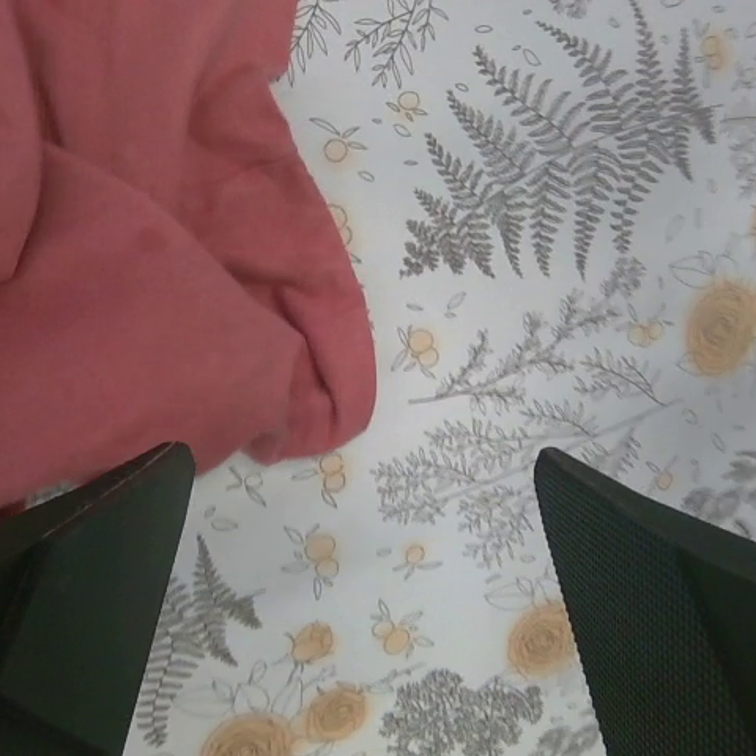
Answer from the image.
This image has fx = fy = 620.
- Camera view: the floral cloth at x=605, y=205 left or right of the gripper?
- For the floral cloth at x=605, y=205, it's right.
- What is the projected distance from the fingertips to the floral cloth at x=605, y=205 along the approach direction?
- Around 14 centimeters to go.
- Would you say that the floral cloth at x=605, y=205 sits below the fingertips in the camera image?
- No.
